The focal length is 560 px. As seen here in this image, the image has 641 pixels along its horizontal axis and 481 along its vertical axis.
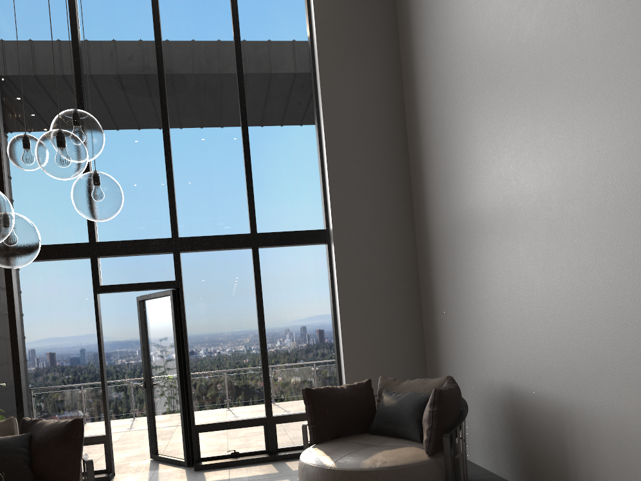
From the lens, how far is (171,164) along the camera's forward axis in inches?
249

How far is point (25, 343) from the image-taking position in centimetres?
584

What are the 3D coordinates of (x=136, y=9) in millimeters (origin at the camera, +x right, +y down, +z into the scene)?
(-2018, -2498, 6643)

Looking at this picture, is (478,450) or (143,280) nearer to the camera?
(478,450)

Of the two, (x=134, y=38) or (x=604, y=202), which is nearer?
(x=604, y=202)

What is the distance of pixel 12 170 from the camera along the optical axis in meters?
6.13

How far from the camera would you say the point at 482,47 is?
4.83 m

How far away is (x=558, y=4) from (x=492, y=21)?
35.1 inches

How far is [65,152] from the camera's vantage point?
7.10 ft

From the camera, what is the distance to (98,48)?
21.3ft

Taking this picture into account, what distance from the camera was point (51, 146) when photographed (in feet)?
7.06

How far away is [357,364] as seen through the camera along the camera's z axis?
6135mm

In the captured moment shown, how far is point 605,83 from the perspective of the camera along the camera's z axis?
11.0 ft

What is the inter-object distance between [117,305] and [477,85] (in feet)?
67.5

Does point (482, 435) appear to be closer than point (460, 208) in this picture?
Yes

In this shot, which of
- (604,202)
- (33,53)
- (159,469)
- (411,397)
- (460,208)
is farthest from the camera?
(33,53)

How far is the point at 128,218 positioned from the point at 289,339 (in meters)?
2.21

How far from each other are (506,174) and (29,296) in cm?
486

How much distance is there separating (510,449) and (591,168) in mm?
2329

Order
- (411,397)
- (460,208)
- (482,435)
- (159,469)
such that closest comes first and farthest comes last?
(411,397) < (482,435) < (460,208) < (159,469)

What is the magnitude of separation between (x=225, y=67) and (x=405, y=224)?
8.79ft

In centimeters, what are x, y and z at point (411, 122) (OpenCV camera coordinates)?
(101, -128, 651)

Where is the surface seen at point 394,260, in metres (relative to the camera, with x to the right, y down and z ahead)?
(0.84, 0.23, 6.40)
